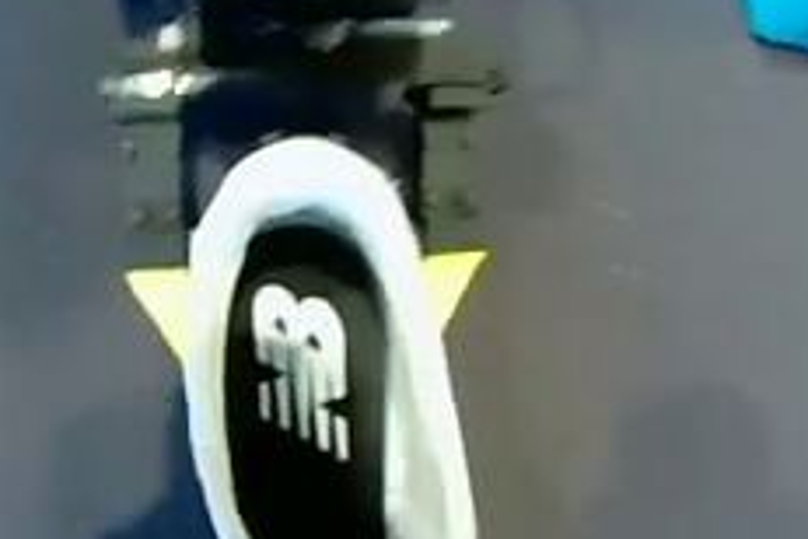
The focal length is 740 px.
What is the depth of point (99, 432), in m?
0.275
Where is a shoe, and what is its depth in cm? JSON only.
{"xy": [323, 421], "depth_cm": 24.5}
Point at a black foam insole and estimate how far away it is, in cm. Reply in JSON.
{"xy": [309, 341], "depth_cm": 24.7}
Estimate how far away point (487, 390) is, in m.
0.298
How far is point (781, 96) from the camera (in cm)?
33.0
